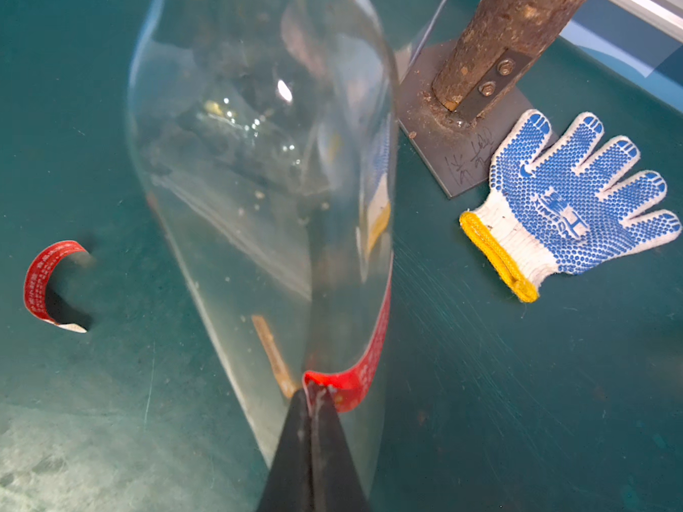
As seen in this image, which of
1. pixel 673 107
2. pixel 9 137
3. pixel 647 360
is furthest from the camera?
pixel 673 107

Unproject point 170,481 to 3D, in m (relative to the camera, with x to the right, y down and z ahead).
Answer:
(-0.095, 0.115, 0.192)

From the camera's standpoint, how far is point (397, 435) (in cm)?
23.3

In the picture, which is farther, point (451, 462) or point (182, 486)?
point (451, 462)

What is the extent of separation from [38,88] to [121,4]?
112 mm

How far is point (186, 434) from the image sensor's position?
0.20 m

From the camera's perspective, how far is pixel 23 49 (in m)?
0.24

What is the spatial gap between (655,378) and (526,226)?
0.453 ft

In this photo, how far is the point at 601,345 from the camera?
29.5 centimetres

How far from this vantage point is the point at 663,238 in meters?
0.34

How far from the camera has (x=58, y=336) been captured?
194mm

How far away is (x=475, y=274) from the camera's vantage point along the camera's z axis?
0.28m

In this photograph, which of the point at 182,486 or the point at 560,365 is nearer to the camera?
the point at 182,486

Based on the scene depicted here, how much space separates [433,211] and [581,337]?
141 mm

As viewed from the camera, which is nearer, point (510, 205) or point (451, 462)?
point (451, 462)

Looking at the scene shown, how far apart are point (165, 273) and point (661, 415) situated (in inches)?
14.50

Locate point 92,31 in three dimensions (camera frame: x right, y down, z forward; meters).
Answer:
(-0.222, -0.186, 0.262)

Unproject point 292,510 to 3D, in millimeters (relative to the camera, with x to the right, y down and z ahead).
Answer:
(-9, 41, 63)

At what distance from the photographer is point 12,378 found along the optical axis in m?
0.18

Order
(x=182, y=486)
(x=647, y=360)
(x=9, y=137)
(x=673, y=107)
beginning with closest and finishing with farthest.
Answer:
(x=182, y=486)
(x=9, y=137)
(x=647, y=360)
(x=673, y=107)

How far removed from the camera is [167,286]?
0.22 meters

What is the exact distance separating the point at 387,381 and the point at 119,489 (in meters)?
0.17

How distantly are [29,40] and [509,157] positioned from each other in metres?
0.43
